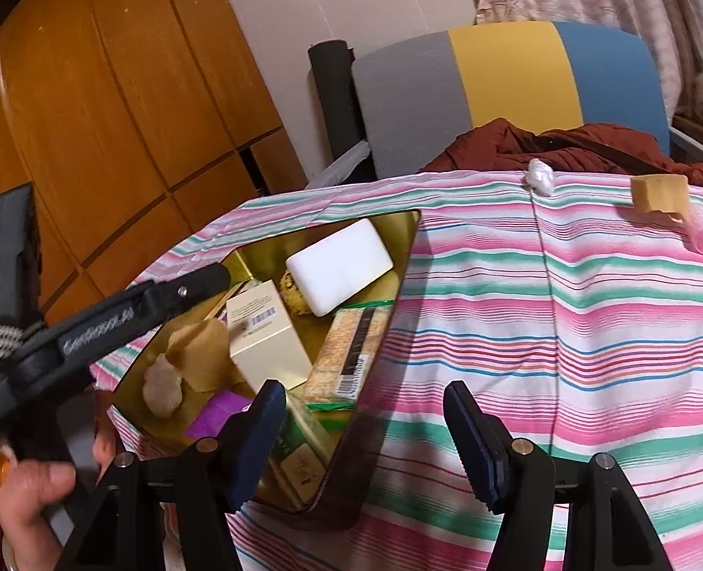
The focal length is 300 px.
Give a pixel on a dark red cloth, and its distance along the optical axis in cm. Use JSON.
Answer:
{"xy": [562, 149], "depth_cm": 44.5}

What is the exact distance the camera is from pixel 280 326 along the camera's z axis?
0.208 meters

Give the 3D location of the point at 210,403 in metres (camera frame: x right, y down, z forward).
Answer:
(-0.104, 0.085, 0.193)

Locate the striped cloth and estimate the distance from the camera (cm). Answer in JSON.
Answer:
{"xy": [586, 333], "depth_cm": 17.1}

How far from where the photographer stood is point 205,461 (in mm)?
65

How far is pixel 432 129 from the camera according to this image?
0.886m

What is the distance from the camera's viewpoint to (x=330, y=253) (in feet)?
0.862

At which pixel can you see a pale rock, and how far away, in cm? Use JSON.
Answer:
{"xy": [163, 391], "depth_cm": 24.1}

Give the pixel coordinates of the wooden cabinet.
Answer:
[118, 106]

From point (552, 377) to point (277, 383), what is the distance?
0.158 m

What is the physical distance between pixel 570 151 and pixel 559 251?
14.12 inches

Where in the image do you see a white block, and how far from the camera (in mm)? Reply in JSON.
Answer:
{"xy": [341, 265], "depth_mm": 265}

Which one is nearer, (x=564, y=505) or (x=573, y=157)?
(x=564, y=505)

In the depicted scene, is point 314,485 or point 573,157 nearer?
point 314,485

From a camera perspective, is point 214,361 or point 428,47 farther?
point 428,47

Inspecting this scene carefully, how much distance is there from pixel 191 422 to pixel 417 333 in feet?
0.720

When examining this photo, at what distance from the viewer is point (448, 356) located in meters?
0.200

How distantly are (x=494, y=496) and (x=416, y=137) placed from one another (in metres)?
1.047

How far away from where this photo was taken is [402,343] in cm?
19.9

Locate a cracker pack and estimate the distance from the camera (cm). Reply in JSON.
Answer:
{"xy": [352, 348], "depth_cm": 21.2}

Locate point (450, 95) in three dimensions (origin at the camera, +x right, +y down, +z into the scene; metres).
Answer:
(0.310, -0.617, 0.805)

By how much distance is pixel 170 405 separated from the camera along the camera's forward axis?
0.241 metres

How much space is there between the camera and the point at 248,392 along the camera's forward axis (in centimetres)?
23.5
